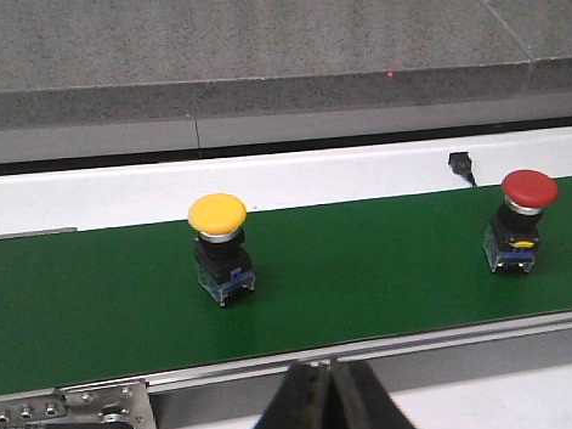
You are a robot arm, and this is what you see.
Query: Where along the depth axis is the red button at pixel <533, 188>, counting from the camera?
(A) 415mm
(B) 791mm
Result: A
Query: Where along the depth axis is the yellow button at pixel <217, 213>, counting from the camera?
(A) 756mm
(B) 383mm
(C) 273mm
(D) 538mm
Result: B
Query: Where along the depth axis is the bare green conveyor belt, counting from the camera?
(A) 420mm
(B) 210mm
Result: A
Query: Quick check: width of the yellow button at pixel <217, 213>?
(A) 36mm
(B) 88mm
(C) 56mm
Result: A
